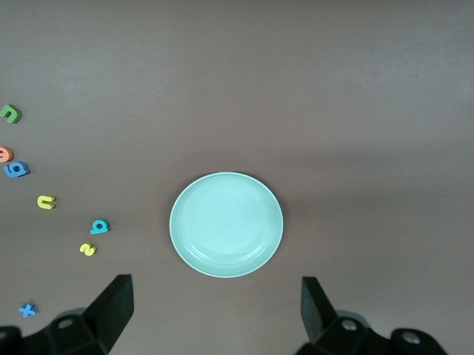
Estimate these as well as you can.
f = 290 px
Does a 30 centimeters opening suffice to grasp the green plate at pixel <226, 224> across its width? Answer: yes
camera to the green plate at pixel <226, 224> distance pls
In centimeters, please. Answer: Roughly 52.1 centimeters from the viewpoint.
